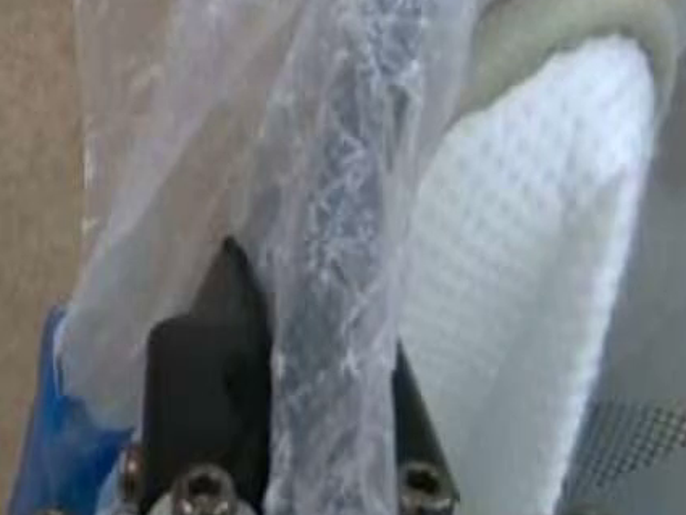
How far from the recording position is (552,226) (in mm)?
144

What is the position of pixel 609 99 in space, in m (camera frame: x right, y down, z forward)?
(0.043, -0.019, 0.143)

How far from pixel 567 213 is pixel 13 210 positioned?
0.382m

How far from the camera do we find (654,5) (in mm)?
151

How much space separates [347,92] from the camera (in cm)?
9.2

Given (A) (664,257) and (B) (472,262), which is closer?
(B) (472,262)

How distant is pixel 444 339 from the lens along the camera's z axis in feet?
0.475

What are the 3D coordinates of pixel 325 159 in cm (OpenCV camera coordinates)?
(-0.2, -0.9, 9.5)

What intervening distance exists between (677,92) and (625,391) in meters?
0.078

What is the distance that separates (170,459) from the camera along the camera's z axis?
0.098 meters

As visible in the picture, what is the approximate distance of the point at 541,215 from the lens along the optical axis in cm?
14.2

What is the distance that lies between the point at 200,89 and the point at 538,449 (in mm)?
80

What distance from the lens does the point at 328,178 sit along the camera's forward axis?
0.314ft

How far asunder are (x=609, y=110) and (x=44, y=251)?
37.2 cm

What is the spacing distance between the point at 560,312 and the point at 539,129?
2.6 cm

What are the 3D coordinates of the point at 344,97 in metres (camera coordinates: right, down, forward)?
(0.000, -0.014, 0.093)

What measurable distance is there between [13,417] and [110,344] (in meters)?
0.294

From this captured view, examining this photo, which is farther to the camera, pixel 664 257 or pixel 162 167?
pixel 664 257

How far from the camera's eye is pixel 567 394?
14.9 centimetres

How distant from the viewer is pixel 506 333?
0.149 metres
